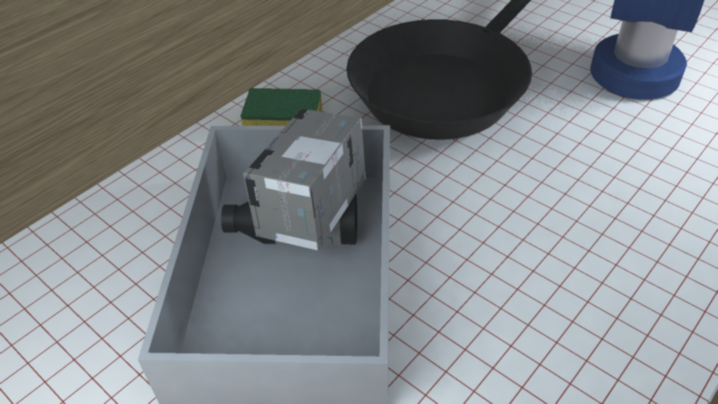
**Question:** Let me know the depth of the box at 306,178. Answer in centimeters.
**Answer:** 58.5 centimeters

**Question:** Let me know the depth of the pan at 441,74. Answer in centimeters.
**Answer:** 92.6 centimeters

**Question:** Let me know the depth of the sponge at 277,105. Answer in centimeters.
**Answer:** 84.0 centimeters

**Question:** Let me know the depth of pixel 255,343. Answer in centimeters.
**Answer:** 62.5 centimeters

**Question:** Let me know the depth of pixel 222,77. Answer in centimeters.
**Answer:** 240.2 centimeters

**Question:** Let me know the depth of pixel 506,240. Answer in centimeters.
**Answer:** 71.1 centimeters

**Question:** I'm trying to tell which is farther from the camera, pixel 494,104 or pixel 318,260.
**Answer:** Pixel 494,104

